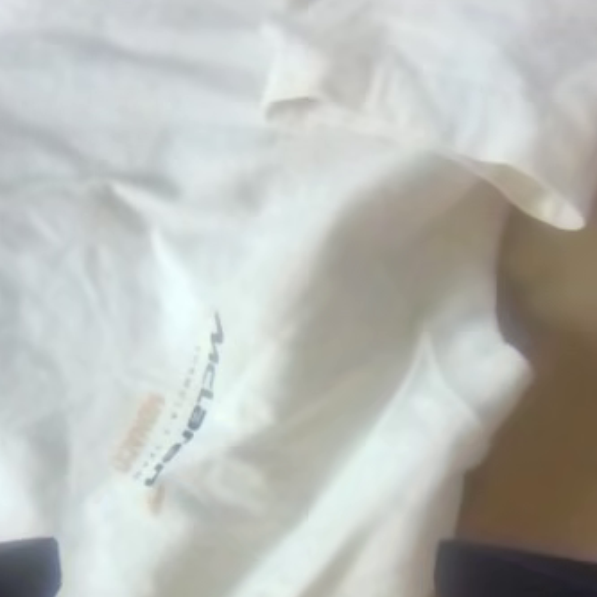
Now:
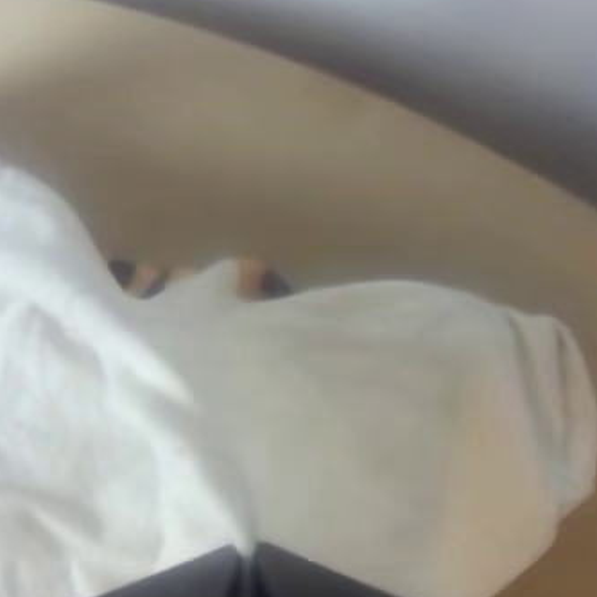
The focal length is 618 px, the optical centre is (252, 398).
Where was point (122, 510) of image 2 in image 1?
[199, 169]
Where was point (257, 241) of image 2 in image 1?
out of view
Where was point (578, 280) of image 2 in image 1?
out of view
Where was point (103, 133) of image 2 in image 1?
out of view
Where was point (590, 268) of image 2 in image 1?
out of view
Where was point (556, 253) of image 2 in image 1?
out of view
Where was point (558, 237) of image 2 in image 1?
out of view
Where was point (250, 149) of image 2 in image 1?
out of view
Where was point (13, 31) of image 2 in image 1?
out of view
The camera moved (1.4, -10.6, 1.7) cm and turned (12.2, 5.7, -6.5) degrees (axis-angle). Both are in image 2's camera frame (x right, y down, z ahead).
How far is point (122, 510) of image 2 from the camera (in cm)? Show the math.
Match in image 1: (199, 169)
Lens distortion: too large to triangulate
Depth ≈ 27.6 cm
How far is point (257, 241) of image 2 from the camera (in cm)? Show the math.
Match in image 1: out of view, so can't triangulate
Depth ≈ 32.2 cm
